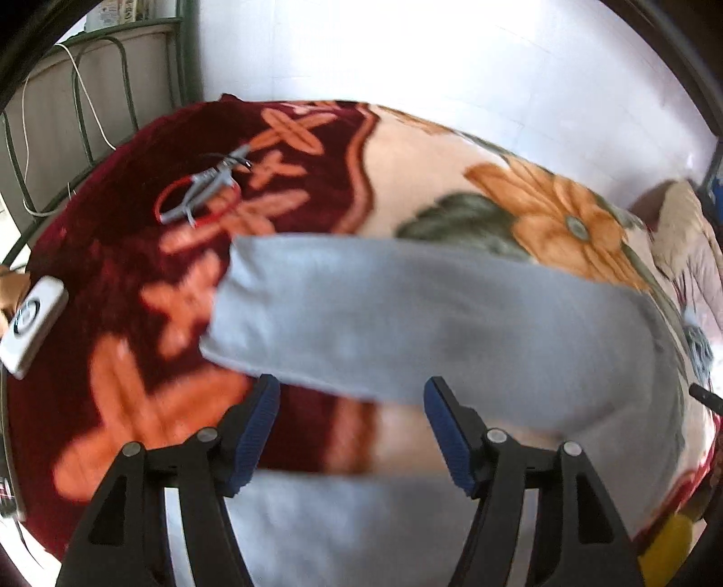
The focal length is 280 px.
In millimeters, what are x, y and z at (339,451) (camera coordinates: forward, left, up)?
(149, 6, -84)

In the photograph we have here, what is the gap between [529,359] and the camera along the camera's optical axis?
0.641ft

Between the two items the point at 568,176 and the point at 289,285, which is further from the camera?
the point at 568,176

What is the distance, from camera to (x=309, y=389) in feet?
0.563

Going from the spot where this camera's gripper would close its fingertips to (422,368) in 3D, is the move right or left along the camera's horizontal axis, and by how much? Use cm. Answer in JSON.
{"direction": "right", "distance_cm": 5.1}

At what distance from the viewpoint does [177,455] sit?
64mm

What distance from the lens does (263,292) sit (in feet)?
0.701

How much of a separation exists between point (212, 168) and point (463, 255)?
1.126 feet

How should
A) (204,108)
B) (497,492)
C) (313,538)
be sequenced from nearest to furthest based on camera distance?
(497,492) → (313,538) → (204,108)

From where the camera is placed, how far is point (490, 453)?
67 millimetres

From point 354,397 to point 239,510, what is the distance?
0.333 ft

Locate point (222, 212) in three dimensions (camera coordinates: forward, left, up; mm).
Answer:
(269, 140, 105)

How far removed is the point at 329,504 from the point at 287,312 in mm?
136

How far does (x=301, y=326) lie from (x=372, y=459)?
0.341 feet

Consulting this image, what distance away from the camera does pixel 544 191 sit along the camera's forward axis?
42.5 centimetres

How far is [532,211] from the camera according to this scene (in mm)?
391

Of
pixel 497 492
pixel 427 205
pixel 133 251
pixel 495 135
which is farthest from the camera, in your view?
pixel 495 135

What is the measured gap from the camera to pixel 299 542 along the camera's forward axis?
4.32 inches

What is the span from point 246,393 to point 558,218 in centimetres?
56.2

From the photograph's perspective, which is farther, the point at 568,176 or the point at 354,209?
the point at 568,176

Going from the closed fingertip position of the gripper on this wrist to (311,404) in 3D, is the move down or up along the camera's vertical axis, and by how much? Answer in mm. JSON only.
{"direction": "down", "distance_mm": 25}

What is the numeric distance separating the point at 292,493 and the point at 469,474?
0.337 feet

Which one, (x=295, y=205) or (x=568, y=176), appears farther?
(x=568, y=176)

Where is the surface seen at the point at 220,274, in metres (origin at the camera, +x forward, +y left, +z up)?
(0.223, 0.113, 0.030)

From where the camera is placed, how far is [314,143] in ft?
1.254

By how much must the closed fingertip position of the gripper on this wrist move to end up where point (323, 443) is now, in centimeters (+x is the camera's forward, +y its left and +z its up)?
(2.0, 1.6, -4.5)

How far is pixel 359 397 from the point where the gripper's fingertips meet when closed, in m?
0.046
